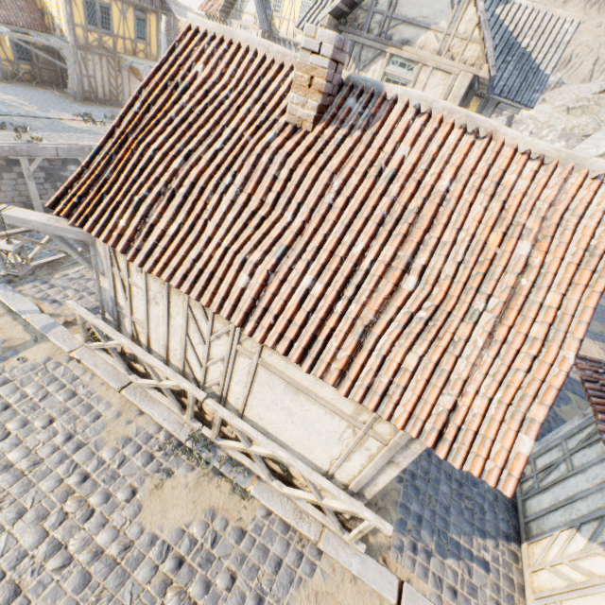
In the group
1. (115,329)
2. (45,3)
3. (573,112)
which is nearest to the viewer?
(115,329)

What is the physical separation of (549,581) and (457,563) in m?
1.42

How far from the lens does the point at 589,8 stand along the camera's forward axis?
2933 inches

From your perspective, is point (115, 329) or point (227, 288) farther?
point (115, 329)

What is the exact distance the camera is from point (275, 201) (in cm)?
451

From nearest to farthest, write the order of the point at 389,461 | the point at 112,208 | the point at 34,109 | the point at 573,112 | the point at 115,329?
the point at 389,461 → the point at 112,208 → the point at 115,329 → the point at 34,109 → the point at 573,112

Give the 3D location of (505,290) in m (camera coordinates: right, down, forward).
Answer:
(2.55, -0.15, 3.80)

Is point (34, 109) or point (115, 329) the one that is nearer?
point (115, 329)

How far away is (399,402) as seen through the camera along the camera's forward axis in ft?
12.1

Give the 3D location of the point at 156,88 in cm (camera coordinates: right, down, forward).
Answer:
(-259, -380, 536)

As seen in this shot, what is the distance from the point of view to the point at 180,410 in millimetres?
5785

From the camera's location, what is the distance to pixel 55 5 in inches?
706

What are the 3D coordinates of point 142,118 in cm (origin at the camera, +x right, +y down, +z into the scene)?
(-276, -317, 522)

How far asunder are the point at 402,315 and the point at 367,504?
4055 millimetres

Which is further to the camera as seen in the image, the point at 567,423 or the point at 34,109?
the point at 34,109

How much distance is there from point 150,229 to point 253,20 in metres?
26.1

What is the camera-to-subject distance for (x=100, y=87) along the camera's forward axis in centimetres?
2064

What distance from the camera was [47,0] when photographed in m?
18.2

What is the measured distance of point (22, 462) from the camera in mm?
4750

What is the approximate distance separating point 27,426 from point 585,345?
1903cm

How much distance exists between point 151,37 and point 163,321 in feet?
85.6

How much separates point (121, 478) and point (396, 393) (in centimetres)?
465

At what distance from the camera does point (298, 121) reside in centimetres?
472
